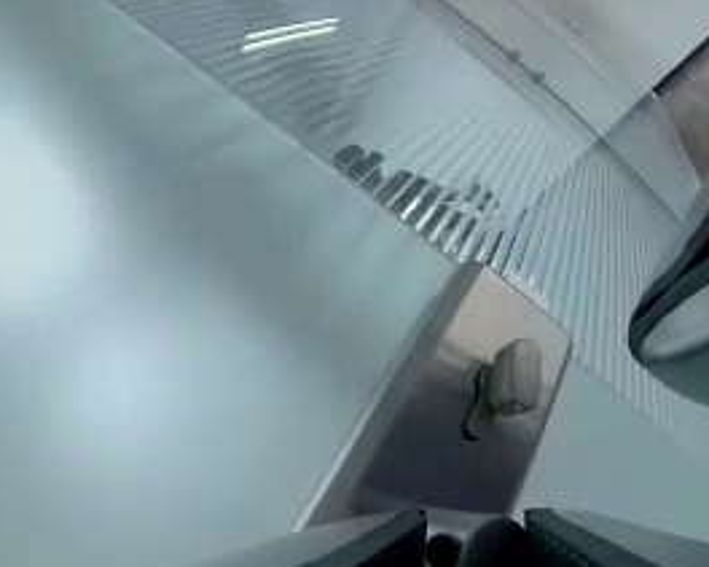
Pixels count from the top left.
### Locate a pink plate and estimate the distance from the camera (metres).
Not in view

